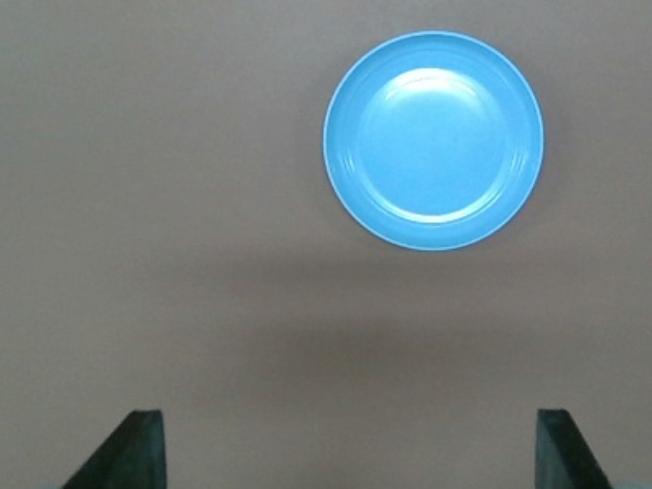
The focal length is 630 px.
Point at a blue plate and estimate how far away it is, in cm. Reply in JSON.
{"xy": [433, 138], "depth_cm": 58.3}
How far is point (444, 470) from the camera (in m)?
0.628
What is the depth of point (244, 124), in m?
0.589
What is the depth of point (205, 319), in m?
0.610
